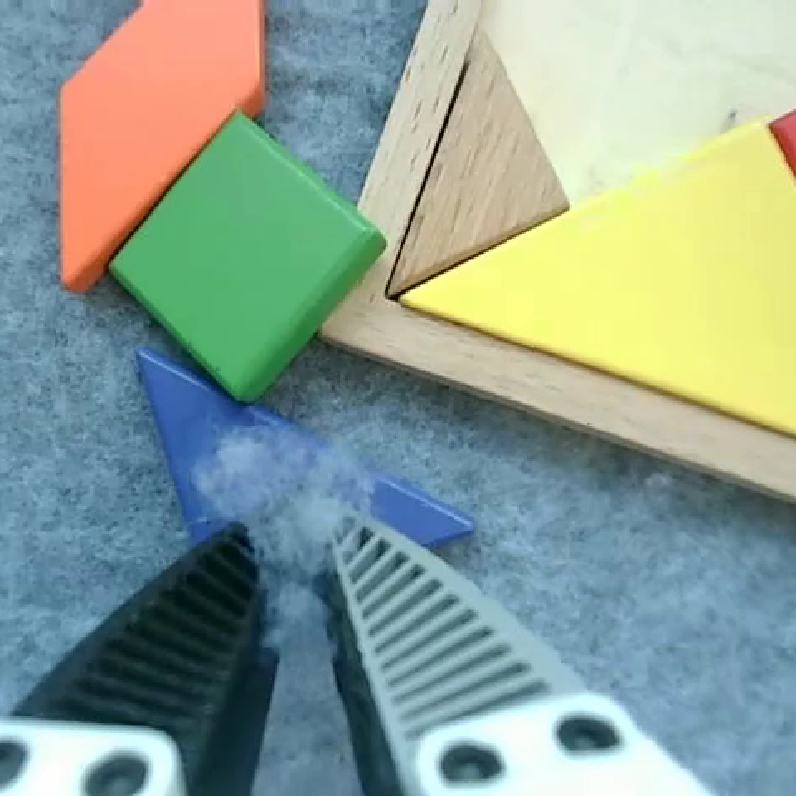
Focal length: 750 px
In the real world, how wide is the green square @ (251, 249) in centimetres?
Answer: Around 3.5 cm, I'd say.
